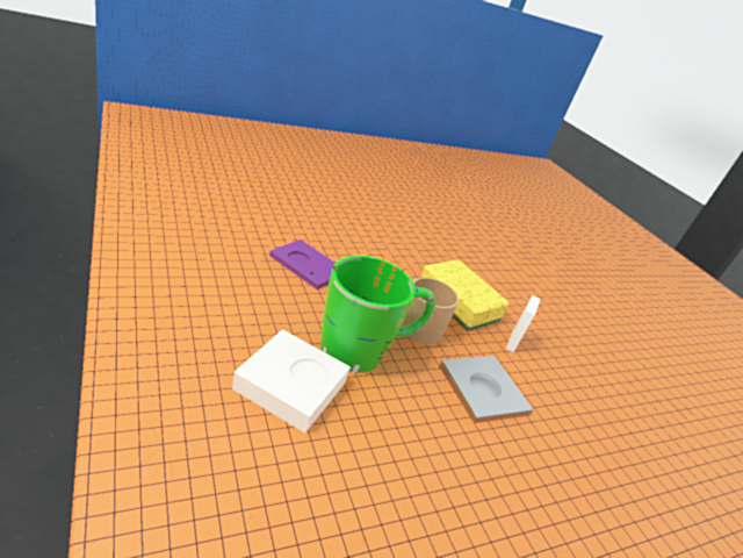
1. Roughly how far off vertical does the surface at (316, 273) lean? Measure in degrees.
About 89 degrees
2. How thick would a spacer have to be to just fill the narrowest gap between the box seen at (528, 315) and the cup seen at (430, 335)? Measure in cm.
About 7.8 centimetres
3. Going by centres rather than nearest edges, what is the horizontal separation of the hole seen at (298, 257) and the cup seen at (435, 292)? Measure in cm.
About 17.2 centimetres
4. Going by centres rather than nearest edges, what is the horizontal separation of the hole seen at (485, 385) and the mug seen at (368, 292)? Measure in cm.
About 14.3 centimetres
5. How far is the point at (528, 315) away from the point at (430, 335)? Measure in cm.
About 11.4 centimetres
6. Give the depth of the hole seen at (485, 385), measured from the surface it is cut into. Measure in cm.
About 0.6 centimetres
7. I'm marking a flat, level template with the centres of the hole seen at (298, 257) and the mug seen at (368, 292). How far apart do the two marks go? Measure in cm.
About 15.6 centimetres
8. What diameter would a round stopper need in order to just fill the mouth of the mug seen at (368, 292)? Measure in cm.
About 7.4 centimetres
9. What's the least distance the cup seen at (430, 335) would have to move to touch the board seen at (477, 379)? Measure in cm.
About 3.3 centimetres
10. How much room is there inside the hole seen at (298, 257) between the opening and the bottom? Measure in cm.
About 0.4 centimetres
